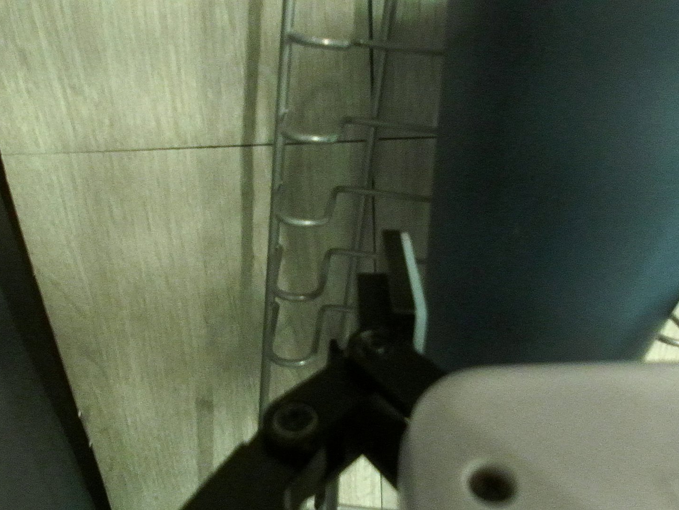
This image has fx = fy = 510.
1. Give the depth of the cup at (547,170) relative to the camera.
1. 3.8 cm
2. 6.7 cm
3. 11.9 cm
3
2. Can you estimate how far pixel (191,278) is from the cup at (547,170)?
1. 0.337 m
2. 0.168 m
2
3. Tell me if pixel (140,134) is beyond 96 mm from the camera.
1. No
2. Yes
2
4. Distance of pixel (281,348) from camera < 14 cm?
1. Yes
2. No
2
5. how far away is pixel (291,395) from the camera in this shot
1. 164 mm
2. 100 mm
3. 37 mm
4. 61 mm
2
